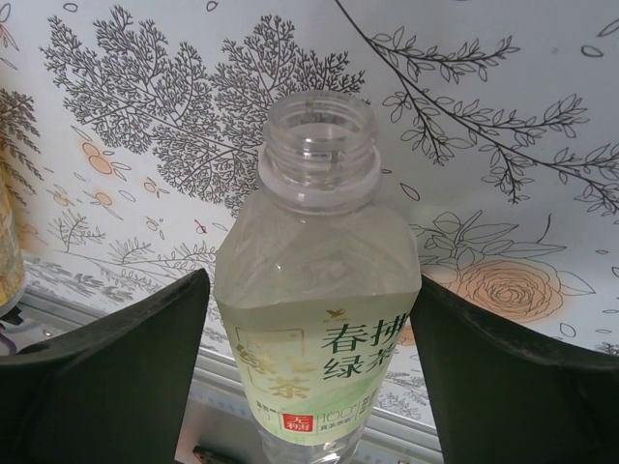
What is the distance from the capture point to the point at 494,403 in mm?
76

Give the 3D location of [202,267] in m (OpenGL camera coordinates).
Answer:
(-0.058, -0.020, -0.203)

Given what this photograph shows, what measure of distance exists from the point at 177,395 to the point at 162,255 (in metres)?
0.110

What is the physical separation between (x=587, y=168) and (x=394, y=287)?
0.204 ft

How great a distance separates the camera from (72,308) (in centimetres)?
31.9

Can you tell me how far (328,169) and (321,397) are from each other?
3.22 inches

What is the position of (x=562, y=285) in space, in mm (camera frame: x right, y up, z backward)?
(90, -20, -135)

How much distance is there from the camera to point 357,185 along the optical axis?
0.108 m

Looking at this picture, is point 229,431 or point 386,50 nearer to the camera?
point 386,50

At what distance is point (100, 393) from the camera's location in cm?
7.2

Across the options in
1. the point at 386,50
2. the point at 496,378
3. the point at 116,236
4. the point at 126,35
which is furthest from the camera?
the point at 116,236

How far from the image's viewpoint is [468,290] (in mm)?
152

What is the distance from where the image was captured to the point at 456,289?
15.3cm

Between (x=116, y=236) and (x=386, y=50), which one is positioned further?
(x=116, y=236)

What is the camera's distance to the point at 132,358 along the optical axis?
84mm

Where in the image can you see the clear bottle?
(319, 320)

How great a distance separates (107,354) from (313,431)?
0.346 feet

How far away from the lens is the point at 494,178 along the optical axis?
11.4 centimetres
